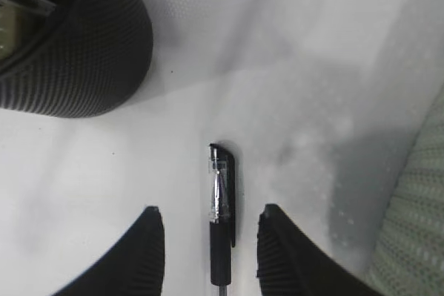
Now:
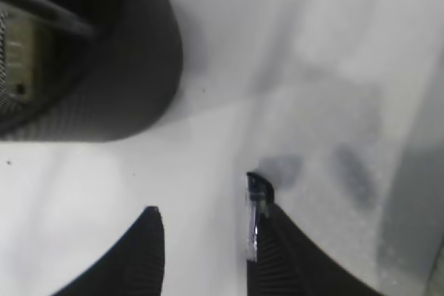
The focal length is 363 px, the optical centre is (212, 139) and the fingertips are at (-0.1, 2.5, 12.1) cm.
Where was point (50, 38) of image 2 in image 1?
[30, 23]
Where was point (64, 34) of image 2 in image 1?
[42, 18]
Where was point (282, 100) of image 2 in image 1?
[244, 79]
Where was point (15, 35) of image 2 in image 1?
out of view
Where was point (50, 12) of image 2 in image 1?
[30, 0]
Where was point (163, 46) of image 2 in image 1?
[128, 24]
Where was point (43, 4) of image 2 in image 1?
out of view
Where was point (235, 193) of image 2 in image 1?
[200, 161]
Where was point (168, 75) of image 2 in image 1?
[136, 53]
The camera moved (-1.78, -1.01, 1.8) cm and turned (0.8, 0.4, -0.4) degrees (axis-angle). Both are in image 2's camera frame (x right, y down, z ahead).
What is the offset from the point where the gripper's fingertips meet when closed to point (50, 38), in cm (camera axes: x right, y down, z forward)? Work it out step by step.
In image 1: (30, 23)
Lens distortion: small, but there's too little parallax to triangulate reliably
Estimated depth ~ 15.6 cm
Right of the camera = (x - centre x) * depth / focal length = (50 - 212) * 15.6 / 363 = -7.0 cm
Down from the camera = (y - centre y) * depth / focal length = (38 - 139) * 15.6 / 363 = -4.3 cm
Offset = (right, down, depth) - fingertips = (-7.0, -4.3, 15.6) - (-0.1, 2.5, 12.1) = (-6.9, -6.8, 3.5) cm
Is that point where the fingertips would close? no
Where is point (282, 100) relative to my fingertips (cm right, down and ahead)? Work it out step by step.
In image 1: (244, 79)
Lens distortion: small
Without the rotation = (244, 79) rotated by (-0.8, -0.4, 0.4) degrees = (242, 84)
Shift in x = 242 - 282 = -40 px
Pixels from centre = 242 - 212 = 30 px
Depth = (focal length * move right - pixels from centre * move ahead) / shift = (363 * (-1.78) - 30 * 1.8) / (-40) = (-646.14 - 54) / (-40) = -700.14 / (-40) = 17.5 cm
Right of the camera = (x - centre x) * depth / focal length = (282 - 212) * 17.5 / 363 = 3.4 cm
Down from the camera = (y - centre y) * depth / focal length = (100 - 139) * 17.5 / 363 = -1.9 cm
Offset = (right, down, depth) - fingertips = (3.4, -1.9, 17.5) - (-0.1, 2.5, 12.1) = (3.5, -4.4, 5.4) cm
Is that point where the fingertips would close? no
